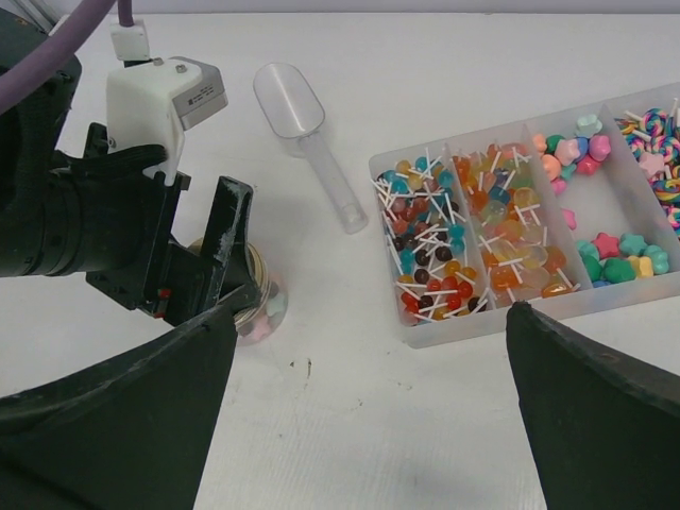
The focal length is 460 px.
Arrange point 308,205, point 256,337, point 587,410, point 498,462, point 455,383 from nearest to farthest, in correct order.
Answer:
point 587,410, point 498,462, point 455,383, point 256,337, point 308,205

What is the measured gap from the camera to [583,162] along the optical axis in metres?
0.401

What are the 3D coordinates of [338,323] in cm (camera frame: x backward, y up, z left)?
(-41.4, -6.2, 0.1)

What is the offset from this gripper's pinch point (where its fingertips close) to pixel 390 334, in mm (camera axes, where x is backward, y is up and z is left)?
(-247, -50, -35)

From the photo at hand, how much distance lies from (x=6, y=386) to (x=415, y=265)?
0.422 metres

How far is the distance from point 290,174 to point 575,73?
1.079 ft

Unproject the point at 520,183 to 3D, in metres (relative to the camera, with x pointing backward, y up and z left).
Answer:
(-0.405, 0.065, -0.163)

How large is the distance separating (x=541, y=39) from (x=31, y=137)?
52.3 centimetres

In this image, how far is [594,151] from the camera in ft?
1.285

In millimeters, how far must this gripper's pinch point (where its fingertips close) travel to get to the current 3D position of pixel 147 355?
70

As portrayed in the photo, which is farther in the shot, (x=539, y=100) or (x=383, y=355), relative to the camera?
(x=539, y=100)

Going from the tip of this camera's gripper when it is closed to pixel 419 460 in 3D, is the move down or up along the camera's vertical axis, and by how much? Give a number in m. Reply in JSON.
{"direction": "down", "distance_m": 0.137}

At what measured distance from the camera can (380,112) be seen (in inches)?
20.63

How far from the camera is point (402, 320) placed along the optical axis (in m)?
0.371

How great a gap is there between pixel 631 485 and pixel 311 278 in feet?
1.239

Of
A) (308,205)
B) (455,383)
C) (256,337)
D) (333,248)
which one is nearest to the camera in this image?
(455,383)

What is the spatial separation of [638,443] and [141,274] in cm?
26.7

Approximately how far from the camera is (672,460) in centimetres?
6.3

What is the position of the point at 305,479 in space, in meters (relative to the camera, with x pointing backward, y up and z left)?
(-0.358, -0.176, 0.027)

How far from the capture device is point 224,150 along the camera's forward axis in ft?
1.832

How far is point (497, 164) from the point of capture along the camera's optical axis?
412 millimetres

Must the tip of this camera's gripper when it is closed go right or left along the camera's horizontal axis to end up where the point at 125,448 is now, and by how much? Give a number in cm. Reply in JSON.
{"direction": "left", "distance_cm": 4.9}

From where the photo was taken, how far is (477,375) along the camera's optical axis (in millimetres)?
361

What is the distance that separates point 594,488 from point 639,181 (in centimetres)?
34.6

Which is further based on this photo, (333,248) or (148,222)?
(333,248)

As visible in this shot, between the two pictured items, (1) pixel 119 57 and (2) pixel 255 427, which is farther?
(2) pixel 255 427

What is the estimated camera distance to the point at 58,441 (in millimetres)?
69
